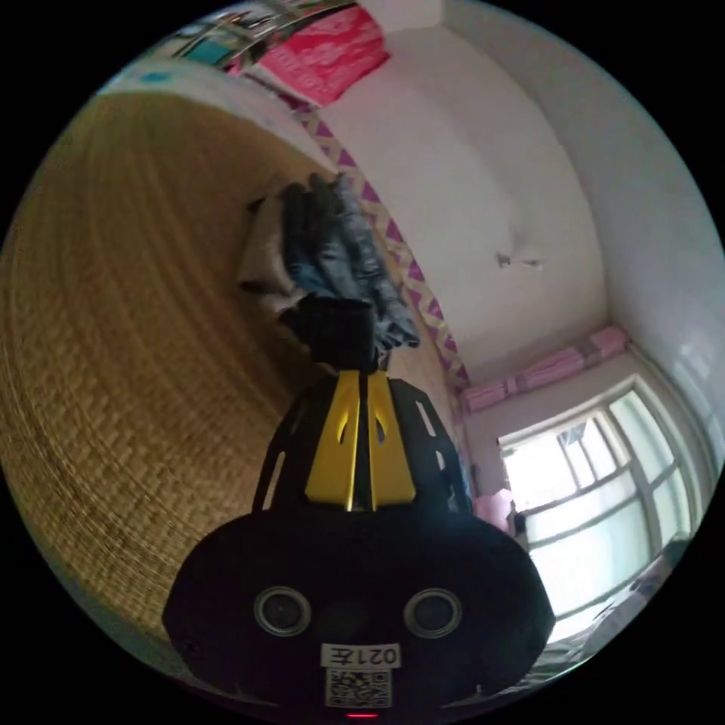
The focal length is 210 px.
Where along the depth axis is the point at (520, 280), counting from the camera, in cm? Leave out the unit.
148.3
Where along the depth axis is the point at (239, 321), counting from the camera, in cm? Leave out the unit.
22.8
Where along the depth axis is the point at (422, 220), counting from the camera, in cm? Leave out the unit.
139.2
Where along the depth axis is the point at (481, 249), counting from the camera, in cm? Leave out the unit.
142.7
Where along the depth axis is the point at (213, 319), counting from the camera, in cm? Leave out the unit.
19.7
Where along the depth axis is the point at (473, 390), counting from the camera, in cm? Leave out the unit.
202.0
